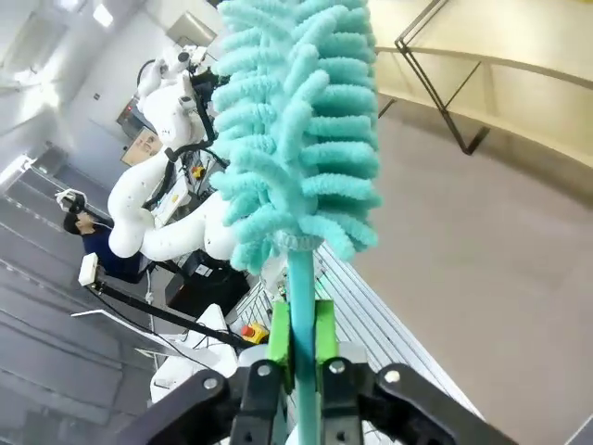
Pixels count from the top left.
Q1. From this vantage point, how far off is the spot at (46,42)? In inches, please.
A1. That's 86.4 in.

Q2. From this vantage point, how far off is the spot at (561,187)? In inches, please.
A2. That's 21.2 in.

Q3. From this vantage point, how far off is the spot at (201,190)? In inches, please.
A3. That's 96.1 in.

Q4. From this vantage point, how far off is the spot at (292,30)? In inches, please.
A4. That's 4.2 in.

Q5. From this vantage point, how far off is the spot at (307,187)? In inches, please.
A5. That's 4.3 in.

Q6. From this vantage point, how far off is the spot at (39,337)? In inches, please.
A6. That's 107.7 in.

